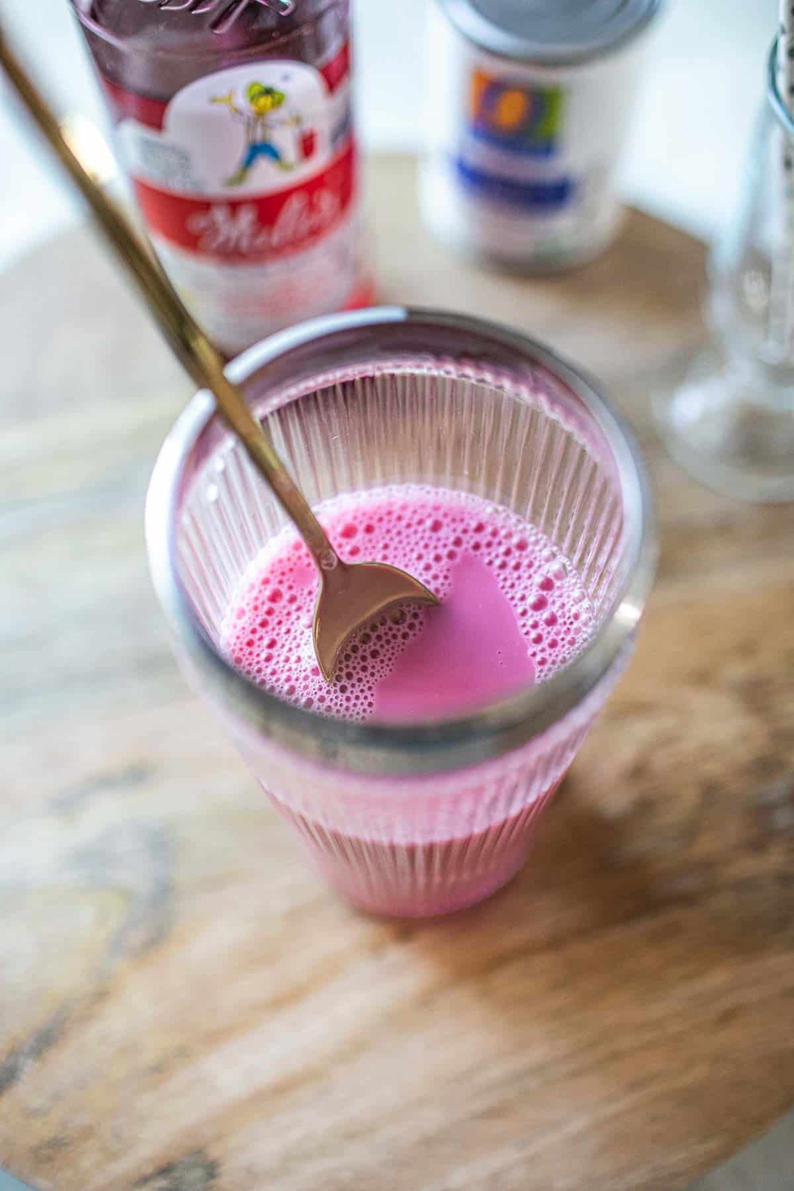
How far away does the rim of glass at <445, 732> sit from the point where this was shot? Measure in inches. Roughly is fine.
Answer:
~11 inches.
So how far away from us is the red label in this picture? Measure in inches. Roughly is fine.
Answer:
~15 inches.
how wide would u say the pink drink at <494, 571> is
Measure in inches. Roughly is fine.
Answer:
~4 inches.
How far should the jaws open to grab the rim of glass at <445, 732>? Measure in inches. Roughly is fine.
Answer:
~3 inches.
